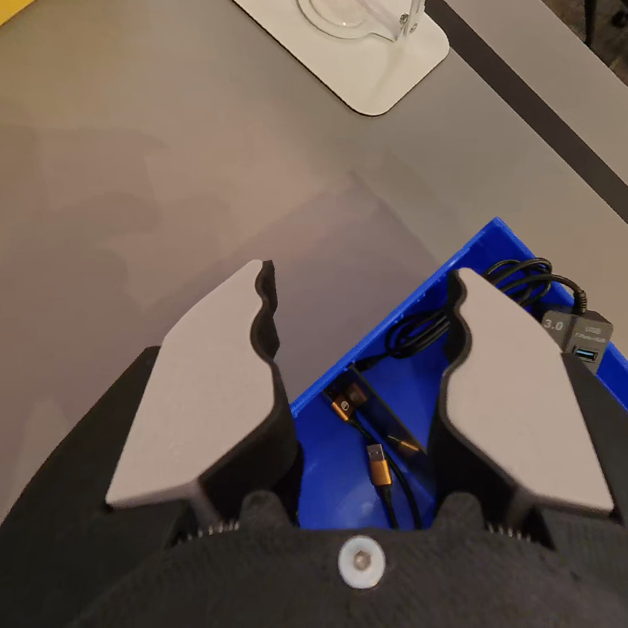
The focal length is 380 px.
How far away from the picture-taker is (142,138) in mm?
329

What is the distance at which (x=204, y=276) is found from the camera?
1.032 ft

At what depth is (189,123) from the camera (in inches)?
13.35

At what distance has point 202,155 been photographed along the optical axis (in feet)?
1.099

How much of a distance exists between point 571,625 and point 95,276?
1.065ft

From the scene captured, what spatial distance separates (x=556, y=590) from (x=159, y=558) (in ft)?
0.163

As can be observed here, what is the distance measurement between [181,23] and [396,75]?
209mm

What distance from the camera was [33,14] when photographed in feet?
1.099

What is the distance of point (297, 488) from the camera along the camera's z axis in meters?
0.288

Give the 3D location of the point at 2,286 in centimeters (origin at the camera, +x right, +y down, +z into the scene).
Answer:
(-20.8, -2.0, 29.1)

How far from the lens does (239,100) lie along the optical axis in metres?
0.352

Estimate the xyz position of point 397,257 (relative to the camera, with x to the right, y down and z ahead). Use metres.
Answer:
(0.080, -0.053, 0.346)

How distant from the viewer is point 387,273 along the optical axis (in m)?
0.341

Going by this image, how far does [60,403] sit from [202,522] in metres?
0.261

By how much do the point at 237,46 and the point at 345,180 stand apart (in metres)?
0.163

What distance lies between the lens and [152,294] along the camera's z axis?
30.6 centimetres

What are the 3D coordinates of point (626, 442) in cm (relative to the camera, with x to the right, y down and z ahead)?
(5.7, 2.3, 6.4)
